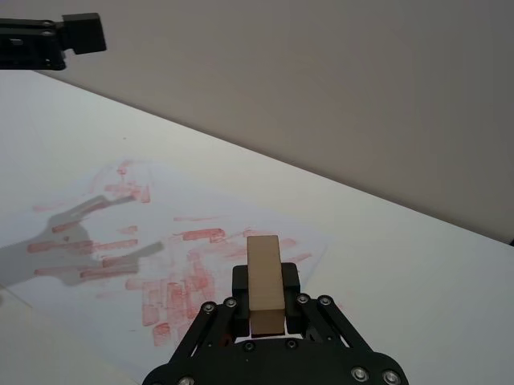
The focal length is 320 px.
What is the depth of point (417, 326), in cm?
26.2
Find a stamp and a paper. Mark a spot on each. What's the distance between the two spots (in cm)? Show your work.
Stamp: pixel (264, 265), depth ≈ 15.8 cm
Paper: pixel (153, 241), depth ≈ 30.6 cm
Offset in the image plane ≈ 10.5 cm
Depth offset = 30.6 - 15.8 = 14.8 cm
Total distance = sqrt(offset in the image plane^2 + depth offset^2) = sqrt(10.5^2 + 14.8^2) = 18.1 cm
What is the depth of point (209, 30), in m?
0.434
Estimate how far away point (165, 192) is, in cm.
36.6
